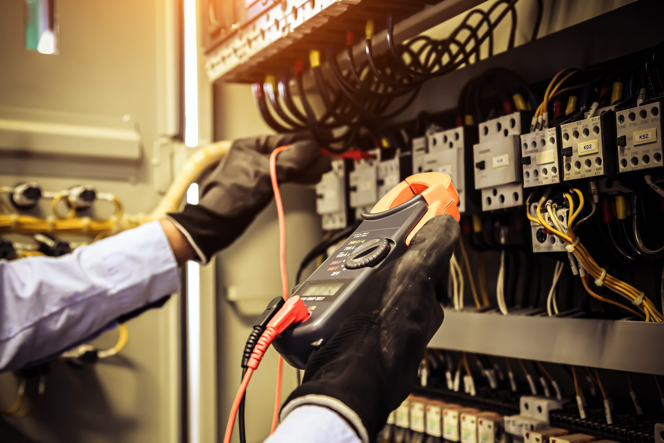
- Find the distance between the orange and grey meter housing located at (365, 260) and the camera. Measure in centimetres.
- 57.5 cm, roughly.
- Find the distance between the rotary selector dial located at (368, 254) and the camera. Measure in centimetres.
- 58.2 cm, roughly.
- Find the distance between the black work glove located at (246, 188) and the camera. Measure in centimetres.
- 85.5 cm, roughly.
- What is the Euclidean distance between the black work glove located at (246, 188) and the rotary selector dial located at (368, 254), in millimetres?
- About 309 mm apart.
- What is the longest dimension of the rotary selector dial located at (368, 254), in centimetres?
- 4.1 cm.
